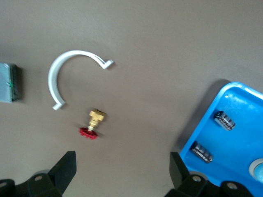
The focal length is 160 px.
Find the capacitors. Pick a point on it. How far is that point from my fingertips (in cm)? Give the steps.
Where the fingertips would meet: at (122, 160), depth ≈ 16.4 cm
Capacitors: at (202, 152), depth ≈ 41.6 cm
Forward = object depth − fingertip depth = 41.6 − 16.4 = 25.2 cm
Right of the fingertips ≈ 19.3 cm
Down from the fingertips ≈ 7.5 cm
Total distance = √(forward² + right² + down²) = √(25.2² + 19.3² + 7.5²) = 32.6 cm
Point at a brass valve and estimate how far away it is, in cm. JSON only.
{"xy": [93, 123], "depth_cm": 41.5}
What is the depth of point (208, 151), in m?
0.428
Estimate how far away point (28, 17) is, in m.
0.390
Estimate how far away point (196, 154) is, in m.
0.422
